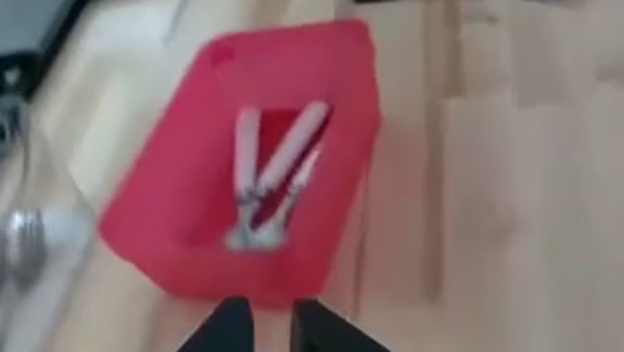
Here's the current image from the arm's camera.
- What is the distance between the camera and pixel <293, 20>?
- 0.567 metres
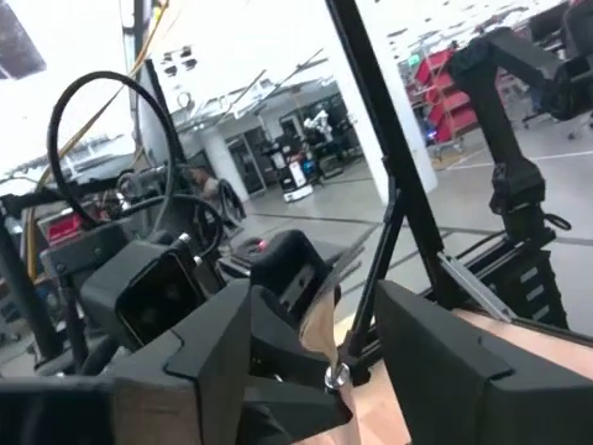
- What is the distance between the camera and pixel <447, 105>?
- 4.823 metres
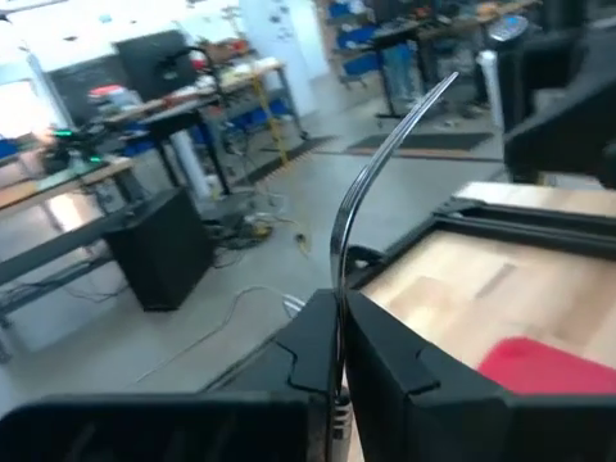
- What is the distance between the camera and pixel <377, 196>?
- 3.115 metres
